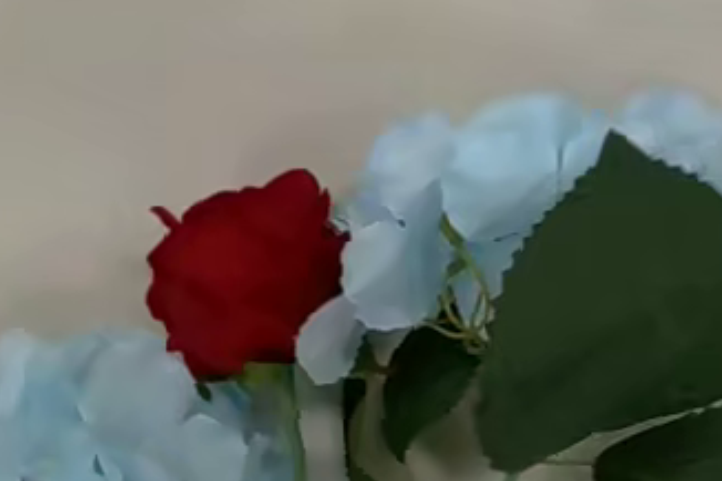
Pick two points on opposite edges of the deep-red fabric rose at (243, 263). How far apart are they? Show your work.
Actual span ≈ 5.8 cm
Endpoints: (223, 191), (272, 362)
Apparent span = √((272 − 223)² + (362 − 191)²) = 178 px
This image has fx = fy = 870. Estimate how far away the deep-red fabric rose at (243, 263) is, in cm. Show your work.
Depth = focal length × actual span ÷ apparent span = 870 × 5.8 ÷ 178 = 28.3 cm
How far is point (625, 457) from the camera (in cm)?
25.2
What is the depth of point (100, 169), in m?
0.375
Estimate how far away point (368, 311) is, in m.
0.248
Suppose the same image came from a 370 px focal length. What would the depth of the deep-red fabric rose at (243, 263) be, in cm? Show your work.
Depth = focal length × actual span ÷ apparent span = 370 × 5.8 ÷ 178 = 12.1 cm
